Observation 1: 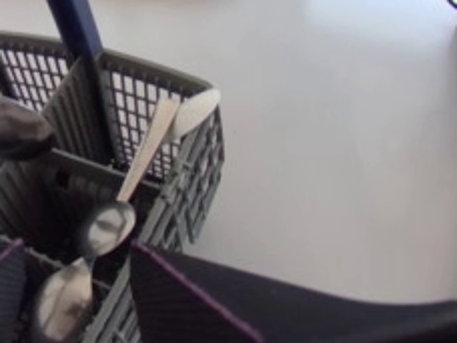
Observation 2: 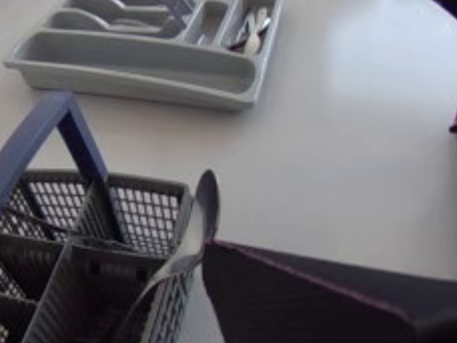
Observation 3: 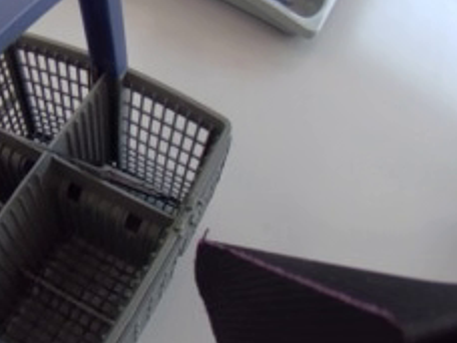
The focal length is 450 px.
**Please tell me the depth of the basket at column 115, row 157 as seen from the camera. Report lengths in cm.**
29.8 cm.

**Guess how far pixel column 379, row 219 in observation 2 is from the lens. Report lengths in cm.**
44.5 cm.

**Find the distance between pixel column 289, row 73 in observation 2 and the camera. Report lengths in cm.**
60.7 cm.

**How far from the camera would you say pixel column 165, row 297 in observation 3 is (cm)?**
30.3 cm.

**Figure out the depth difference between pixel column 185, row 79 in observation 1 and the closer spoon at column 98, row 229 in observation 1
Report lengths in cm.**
4.1 cm.

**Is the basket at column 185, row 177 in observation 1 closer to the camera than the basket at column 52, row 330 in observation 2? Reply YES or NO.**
YES.

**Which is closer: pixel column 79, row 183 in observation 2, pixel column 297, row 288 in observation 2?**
Pixel column 297, row 288 in observation 2.

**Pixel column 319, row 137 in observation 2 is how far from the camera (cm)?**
52.4 cm.

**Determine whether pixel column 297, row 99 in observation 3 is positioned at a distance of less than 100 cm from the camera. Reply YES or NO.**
YES.

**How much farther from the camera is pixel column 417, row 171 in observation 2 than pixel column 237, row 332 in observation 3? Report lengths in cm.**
38.4 cm.

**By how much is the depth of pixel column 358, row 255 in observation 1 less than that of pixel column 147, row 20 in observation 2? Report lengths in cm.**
39.9 cm.

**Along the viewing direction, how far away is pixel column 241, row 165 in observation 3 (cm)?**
36.5 cm.

